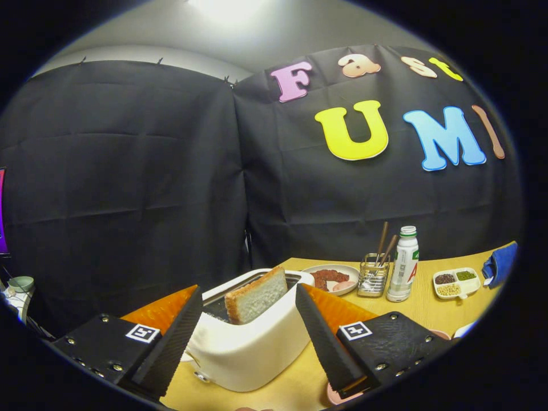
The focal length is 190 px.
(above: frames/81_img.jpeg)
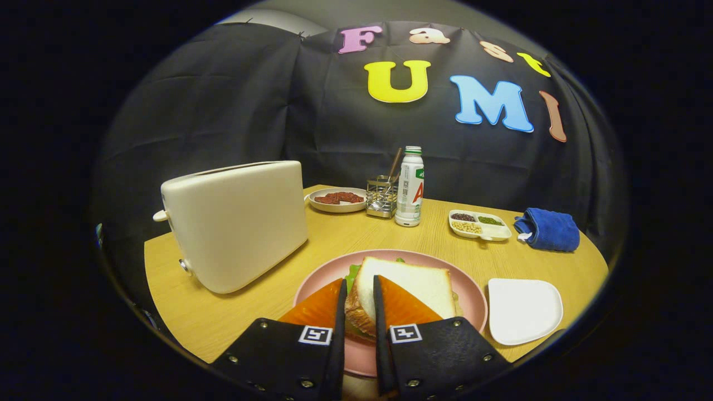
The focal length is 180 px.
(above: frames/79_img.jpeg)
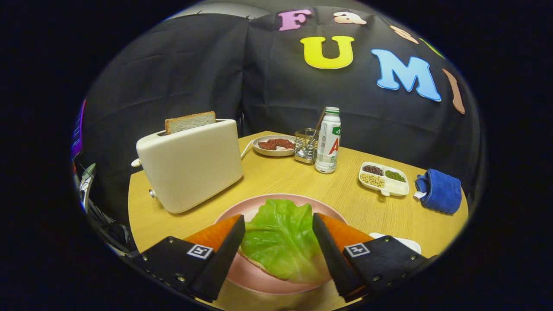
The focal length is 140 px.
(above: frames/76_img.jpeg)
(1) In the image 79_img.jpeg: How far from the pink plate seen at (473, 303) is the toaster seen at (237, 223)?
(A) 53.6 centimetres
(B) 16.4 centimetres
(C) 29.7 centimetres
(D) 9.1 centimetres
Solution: C
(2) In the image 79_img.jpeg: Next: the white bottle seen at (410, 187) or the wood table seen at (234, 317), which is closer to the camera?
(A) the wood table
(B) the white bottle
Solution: A
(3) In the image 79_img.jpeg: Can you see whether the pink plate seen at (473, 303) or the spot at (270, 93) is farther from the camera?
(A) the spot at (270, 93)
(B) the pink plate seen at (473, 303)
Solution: A
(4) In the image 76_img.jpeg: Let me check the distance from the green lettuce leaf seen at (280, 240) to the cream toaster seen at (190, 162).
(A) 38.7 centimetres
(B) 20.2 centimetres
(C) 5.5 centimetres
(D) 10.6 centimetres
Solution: B
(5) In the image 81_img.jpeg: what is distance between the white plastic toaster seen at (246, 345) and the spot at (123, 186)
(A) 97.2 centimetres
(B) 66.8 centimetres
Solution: B
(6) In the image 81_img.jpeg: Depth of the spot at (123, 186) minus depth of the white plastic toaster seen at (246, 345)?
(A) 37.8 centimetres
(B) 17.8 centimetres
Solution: A
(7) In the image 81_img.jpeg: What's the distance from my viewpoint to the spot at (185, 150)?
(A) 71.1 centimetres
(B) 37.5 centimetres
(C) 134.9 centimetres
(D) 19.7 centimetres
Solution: A
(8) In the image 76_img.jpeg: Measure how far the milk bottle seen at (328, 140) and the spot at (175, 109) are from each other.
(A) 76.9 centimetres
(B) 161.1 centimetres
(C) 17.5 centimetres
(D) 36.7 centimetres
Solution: A
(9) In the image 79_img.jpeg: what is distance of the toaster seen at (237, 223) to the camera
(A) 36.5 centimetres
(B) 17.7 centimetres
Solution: B
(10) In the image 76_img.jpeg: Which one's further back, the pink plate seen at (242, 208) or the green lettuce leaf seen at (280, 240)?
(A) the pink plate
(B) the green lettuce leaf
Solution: A
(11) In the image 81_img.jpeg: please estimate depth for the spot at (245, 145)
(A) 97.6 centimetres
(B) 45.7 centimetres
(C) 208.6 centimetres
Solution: A
